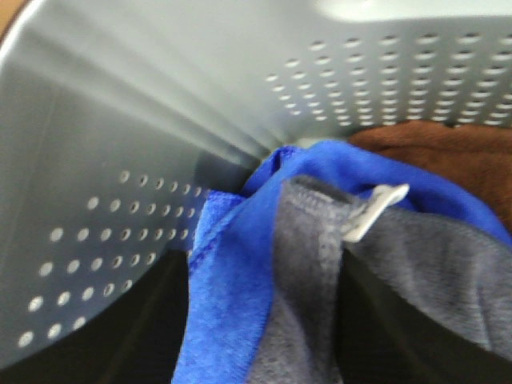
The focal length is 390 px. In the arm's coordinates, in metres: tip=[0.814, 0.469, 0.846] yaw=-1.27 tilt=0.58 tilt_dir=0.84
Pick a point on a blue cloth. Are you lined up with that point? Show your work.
Blue cloth: pixel (228, 289)
Going straight down, the gripper lands at: (268, 272)
Offset right in the image ≈ -0.017 m
Offset up in the image ≈ -0.007 m
Image right, in the arm's axes = (cos(yaw), sin(yaw)) = (cos(-1.27), sin(-1.27)) = (0.296, -0.955)
Image up, in the arm's axes = (-sin(yaw), cos(yaw)) = (0.955, 0.296)
Move = offset right × image right + offset up × image up = -0.017 × (0.296, -0.955) + (-0.007) × (0.955, 0.296) = (-0.012, 0.014) m
New position = tip + move = (0.814, 0.469) + (-0.012, 0.014) = (0.802, 0.483) m
Length of the move = √((-0.012)² + 0.014²) = 0.018 m
Lined up (within 0.02 m)? 0.018 < 0.02, so yes
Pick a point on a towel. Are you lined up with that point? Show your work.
Towel: pixel (312, 273)
Going straight down, the gripper lands at: (268, 272)
Offset right in the image ≈ 0.016 m
Offset up in the image ≈ 0.001 m
Image right, in the arm's axes = (cos(yaw), sin(yaw)) = (cos(-1.27), sin(-1.27)) = (0.296, -0.955)
Image up, in the arm's axes = (-sin(yaw), cos(yaw)) = (0.955, 0.296)
Move = offset right × image right + offset up × image up = 0.016 × (0.296, -0.955) + 0.001 × (0.955, 0.296) = (0.006, -0.015) m
New position = tip + move = (0.814, 0.469) + (0.006, -0.015) = (0.820, 0.454) m
Length of the move = √(0.006² + (-0.015)²) = 0.016 m
Lined up (within 0.02 m)? 0.016 < 0.02, so yes
